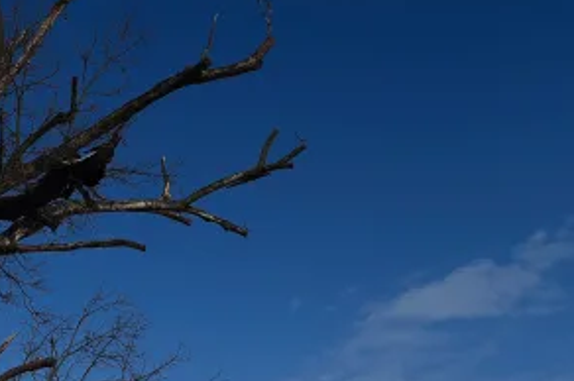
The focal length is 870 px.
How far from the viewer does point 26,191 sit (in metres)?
7.21

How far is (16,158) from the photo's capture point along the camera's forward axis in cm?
841

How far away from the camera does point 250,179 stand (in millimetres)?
9038

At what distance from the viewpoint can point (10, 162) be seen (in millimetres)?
8376
